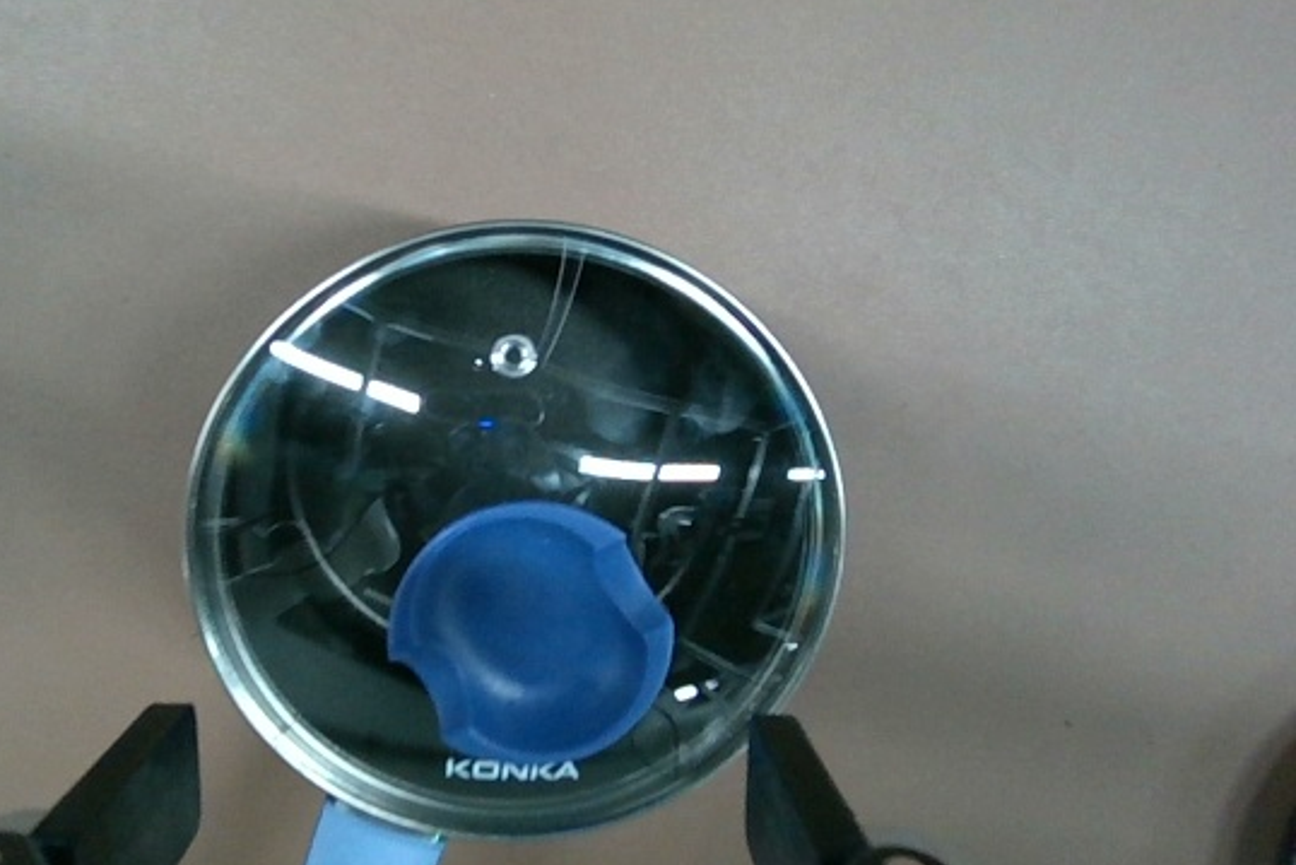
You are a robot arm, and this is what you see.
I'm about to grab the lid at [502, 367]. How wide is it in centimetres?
17.1 cm
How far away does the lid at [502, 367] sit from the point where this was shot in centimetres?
Looks like 26.4 cm.
